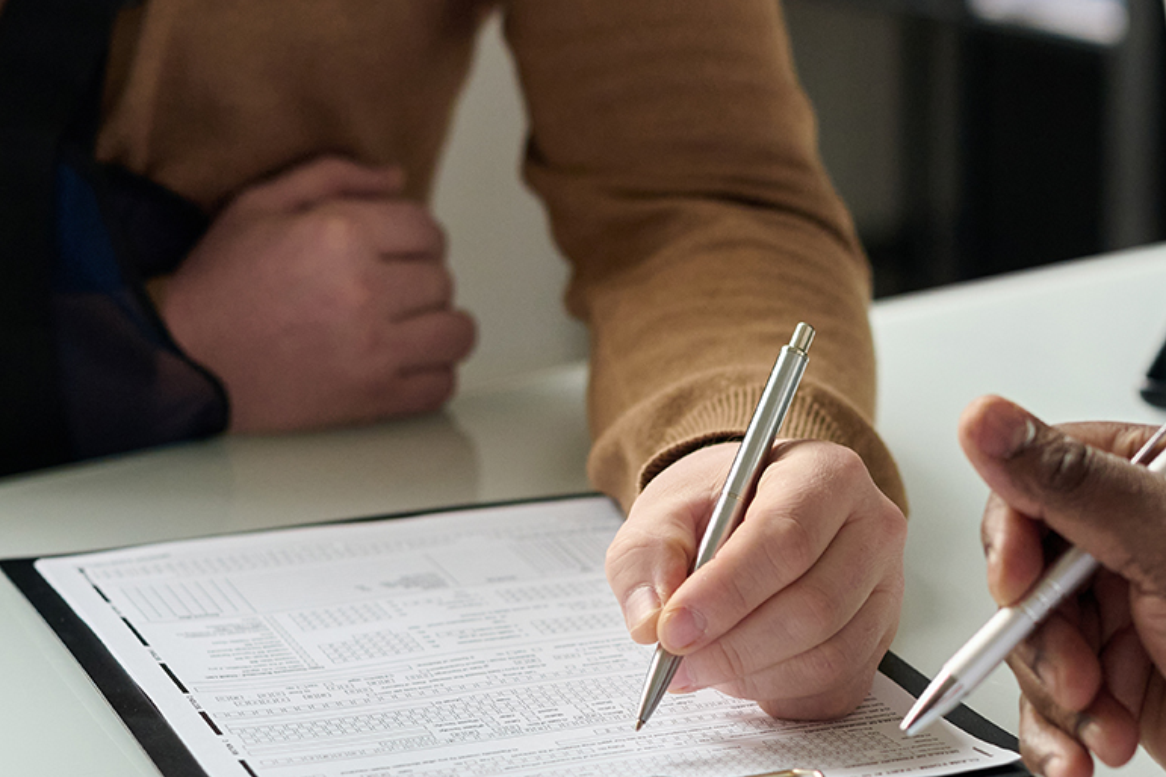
The distance from the camera to the medical insurance form at pixel <424, 681> is 39.4 in.
